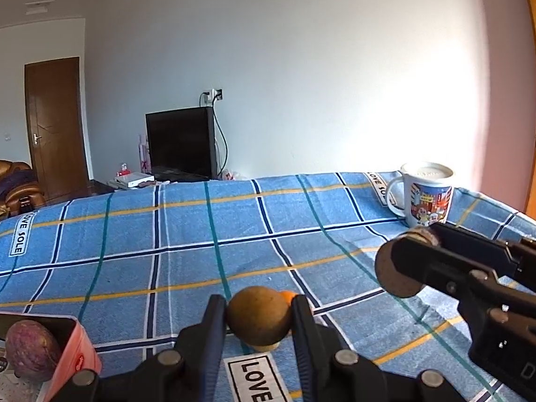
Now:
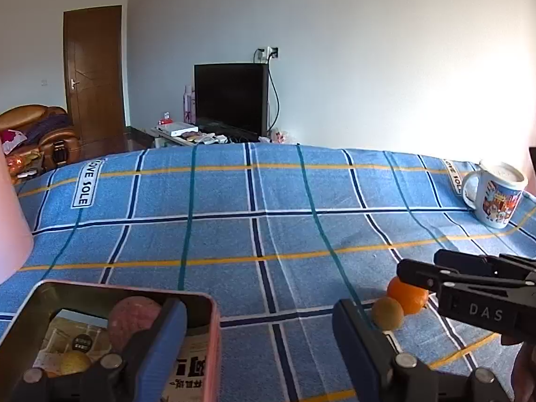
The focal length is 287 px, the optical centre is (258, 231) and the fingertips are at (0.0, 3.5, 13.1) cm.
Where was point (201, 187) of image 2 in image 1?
[113, 231]
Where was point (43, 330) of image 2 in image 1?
out of view
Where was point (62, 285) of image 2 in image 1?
out of view
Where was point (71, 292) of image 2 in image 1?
out of view
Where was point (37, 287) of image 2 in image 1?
out of view
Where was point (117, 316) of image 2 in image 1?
[8, 334]
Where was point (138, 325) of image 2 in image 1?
[20, 341]
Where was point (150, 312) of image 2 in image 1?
[31, 331]
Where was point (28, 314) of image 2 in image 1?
out of view
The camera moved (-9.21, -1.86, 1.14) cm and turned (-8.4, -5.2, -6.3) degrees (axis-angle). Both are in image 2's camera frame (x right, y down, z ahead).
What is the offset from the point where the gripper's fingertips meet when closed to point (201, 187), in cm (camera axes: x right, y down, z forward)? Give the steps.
Match in image 1: (113, 231)
Lens distortion: too large to triangulate
Depth by eye ≈ 36.8 cm
Right of the camera = (x - centre x) × depth / focal length = (201 - 258) × 36.8 / 287 = -7.3 cm
Down from the camera = (y - centre y) × depth / focal length = (187 - 231) × 36.8 / 287 = -5.6 cm
Offset = (right, down, depth) - fingertips = (-7.3, -5.6, 36.8) - (0.0, 3.5, 13.1) = (-7.3, -9.1, 23.7) cm
Between the fingers? no
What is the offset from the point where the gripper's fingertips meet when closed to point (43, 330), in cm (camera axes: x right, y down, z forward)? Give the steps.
Match in image 1: out of view, so can't triangulate
Depth by eye ≈ 17.7 cm
Right of the camera ≈ -17.6 cm
Down from the camera ≈ 8.2 cm
Offset = (right, down, depth) - fingertips = (-17.6, 8.2, 17.7) - (0.0, 3.5, 13.1) = (-17.6, 4.7, 4.6) cm
Between the fingers? no
